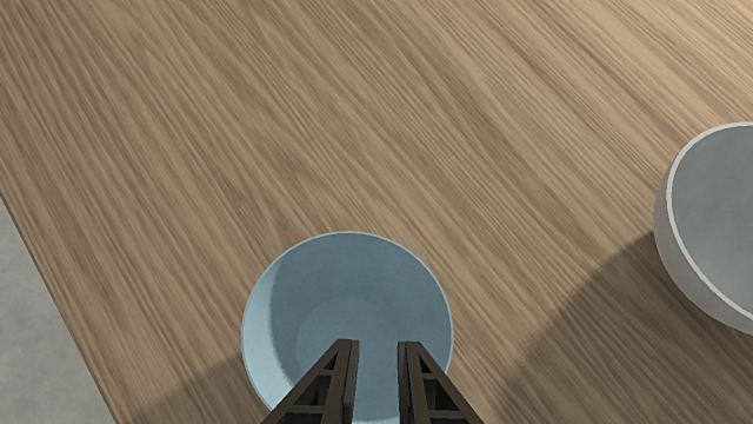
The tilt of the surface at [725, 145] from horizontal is 74°.
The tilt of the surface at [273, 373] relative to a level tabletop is 60°.
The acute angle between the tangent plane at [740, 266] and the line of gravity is 90°.
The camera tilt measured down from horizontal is 65°.
